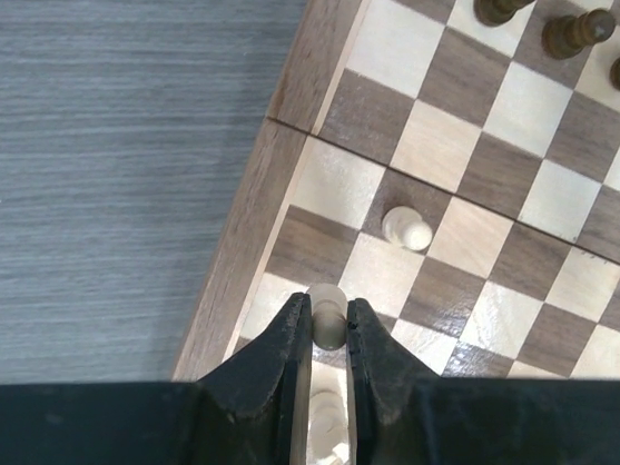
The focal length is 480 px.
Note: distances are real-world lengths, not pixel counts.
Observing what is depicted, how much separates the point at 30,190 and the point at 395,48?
0.16 metres

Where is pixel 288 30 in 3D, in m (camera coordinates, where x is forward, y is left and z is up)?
(0.205, 0.009, 0.085)

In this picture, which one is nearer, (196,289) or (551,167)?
(551,167)

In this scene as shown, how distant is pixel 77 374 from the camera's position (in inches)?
8.91

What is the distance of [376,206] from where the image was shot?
19.7 cm

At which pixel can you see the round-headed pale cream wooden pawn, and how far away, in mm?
[327,303], 132 mm

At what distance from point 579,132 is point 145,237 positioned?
193 millimetres

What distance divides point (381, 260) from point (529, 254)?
0.219 feet

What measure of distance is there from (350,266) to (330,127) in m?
0.06

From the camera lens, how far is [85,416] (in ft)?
0.11

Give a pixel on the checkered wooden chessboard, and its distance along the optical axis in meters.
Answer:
(530, 198), 0.202 meters

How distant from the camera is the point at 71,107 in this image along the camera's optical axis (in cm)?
20.4

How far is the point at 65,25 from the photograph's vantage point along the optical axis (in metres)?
0.20

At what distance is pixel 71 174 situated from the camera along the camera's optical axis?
20.9cm

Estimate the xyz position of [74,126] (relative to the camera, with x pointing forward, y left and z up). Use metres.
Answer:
(0.206, 0.098, 0.044)

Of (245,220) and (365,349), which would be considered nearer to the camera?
(365,349)

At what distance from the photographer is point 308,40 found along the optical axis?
0.599 ft

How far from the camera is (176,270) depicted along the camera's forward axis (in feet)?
0.72

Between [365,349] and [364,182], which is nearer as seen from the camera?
[365,349]
